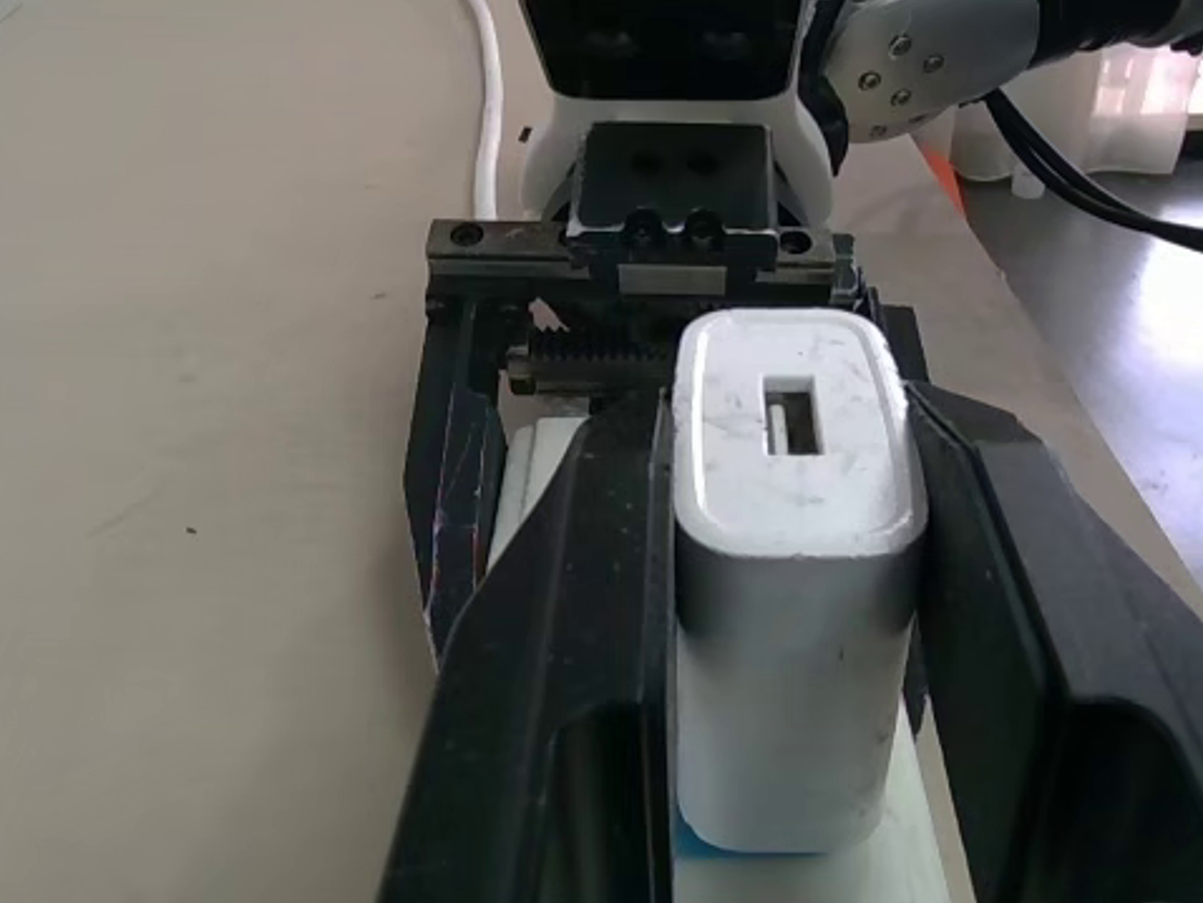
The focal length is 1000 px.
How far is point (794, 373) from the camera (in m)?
0.099
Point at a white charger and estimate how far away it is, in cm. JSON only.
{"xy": [794, 607], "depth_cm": 8.4}
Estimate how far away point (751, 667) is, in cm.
8.9
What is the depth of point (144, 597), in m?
0.185
